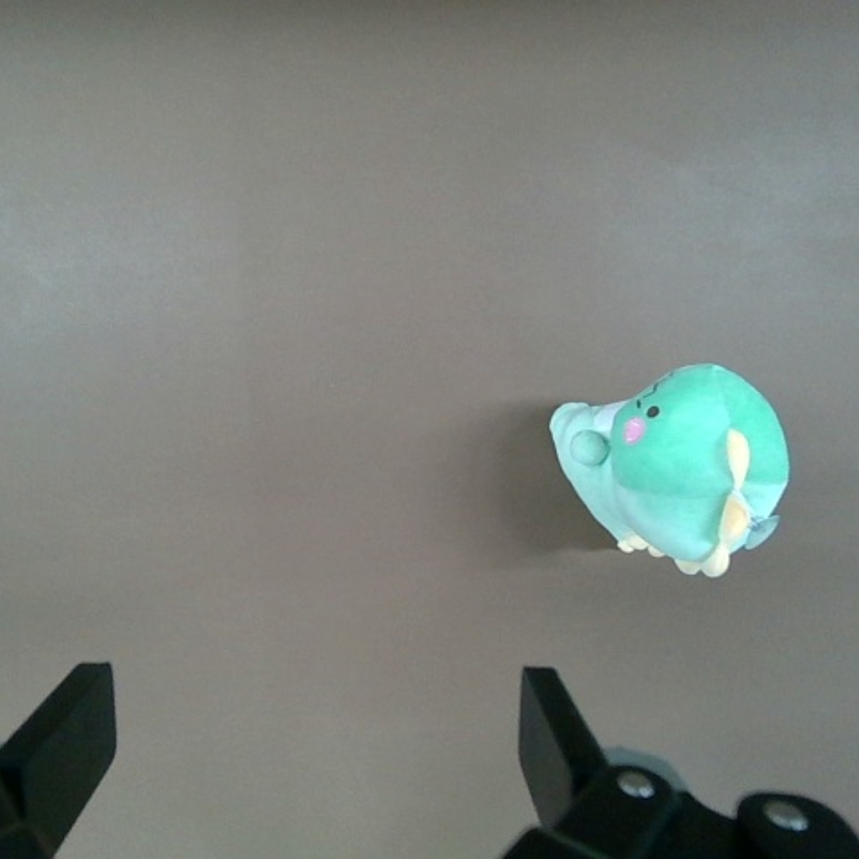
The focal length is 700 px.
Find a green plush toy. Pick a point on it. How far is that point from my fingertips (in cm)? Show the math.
Where the fingertips would meet: pixel (323, 684), depth ≈ 16.4 cm
Green plush toy: pixel (680, 466), depth ≈ 41.2 cm
Forward = object depth - fingertip depth = 41.2 - 16.4 = 24.8 cm
Right of the fingertips ≈ 19.7 cm
Down from the fingertips ≈ -4.0 cm
Total distance = √(forward² + right² + down²) = √(24.8² + 19.7² + (-4.0)²) = 31.9 cm
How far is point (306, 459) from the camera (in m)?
0.586
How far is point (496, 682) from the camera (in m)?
0.613
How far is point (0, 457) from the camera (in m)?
0.586
